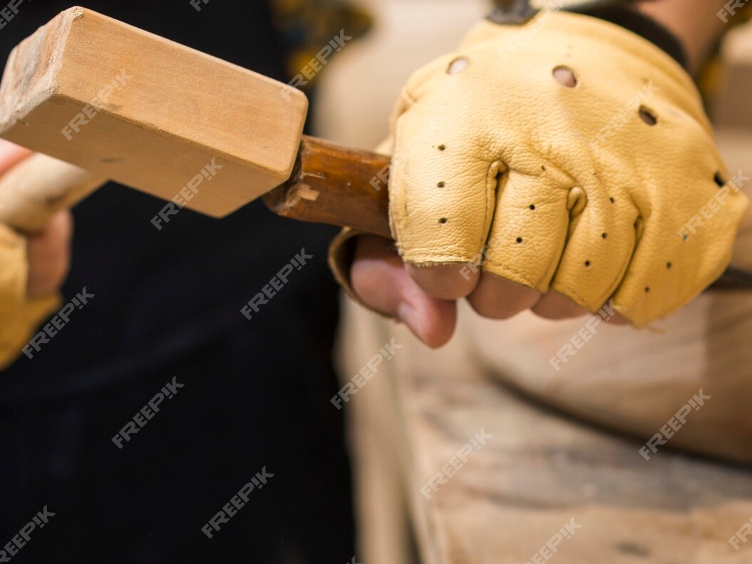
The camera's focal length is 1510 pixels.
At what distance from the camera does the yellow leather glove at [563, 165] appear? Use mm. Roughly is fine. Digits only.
424
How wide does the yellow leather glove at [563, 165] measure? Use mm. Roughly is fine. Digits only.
102
